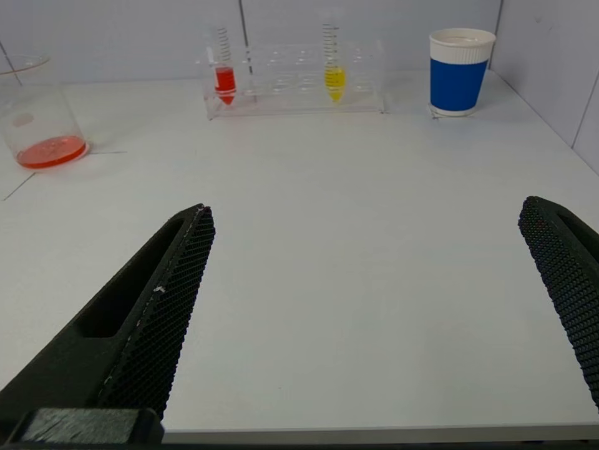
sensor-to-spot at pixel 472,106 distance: 50.2 cm
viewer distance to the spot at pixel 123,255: 34.6 cm
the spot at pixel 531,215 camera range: 11.4 cm
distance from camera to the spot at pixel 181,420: 22.7 cm
